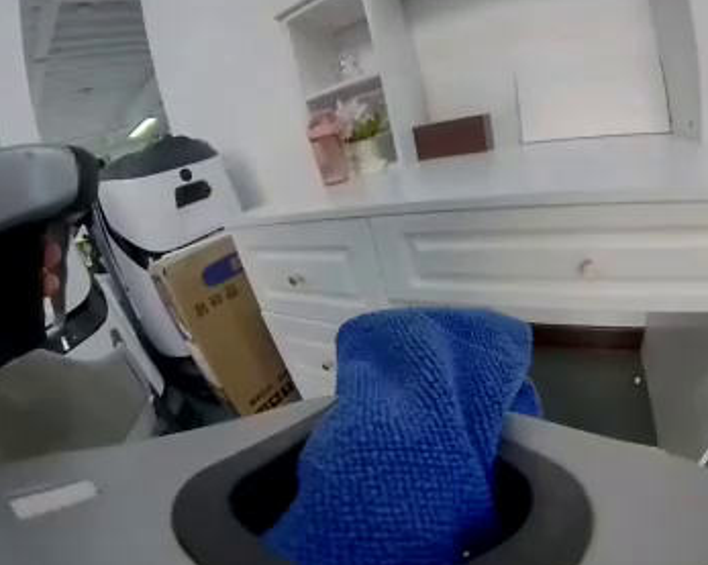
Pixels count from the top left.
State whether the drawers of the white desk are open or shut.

Shut

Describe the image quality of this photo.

The photo is evenly lit but somewhat soft and blurry, with a tilted view.

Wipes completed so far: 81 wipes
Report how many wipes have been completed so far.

81 wipes

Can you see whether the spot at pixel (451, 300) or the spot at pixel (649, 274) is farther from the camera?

the spot at pixel (451, 300)

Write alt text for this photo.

A blue textured cloth in front of a white desk with drawers and shelves, with a cardboard box and a white machine to the left.

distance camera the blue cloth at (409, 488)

~6.3 cm

